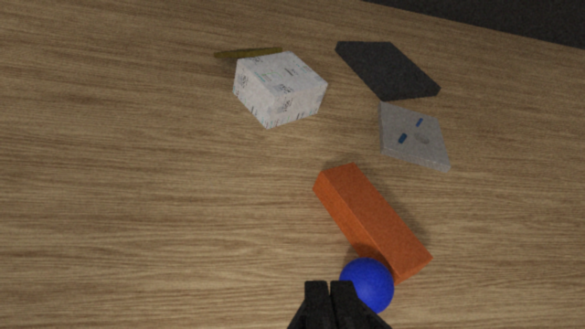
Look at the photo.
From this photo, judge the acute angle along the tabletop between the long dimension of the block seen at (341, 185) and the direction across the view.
59 degrees
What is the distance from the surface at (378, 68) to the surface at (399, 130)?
14.2cm
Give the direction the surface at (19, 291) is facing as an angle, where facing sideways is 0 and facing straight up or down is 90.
90 degrees
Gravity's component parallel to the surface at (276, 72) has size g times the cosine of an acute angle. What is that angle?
90 degrees
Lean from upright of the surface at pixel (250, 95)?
0 degrees
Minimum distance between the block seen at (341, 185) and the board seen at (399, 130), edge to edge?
7.7cm
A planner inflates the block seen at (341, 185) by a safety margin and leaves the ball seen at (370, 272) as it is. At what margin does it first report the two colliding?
0.5cm
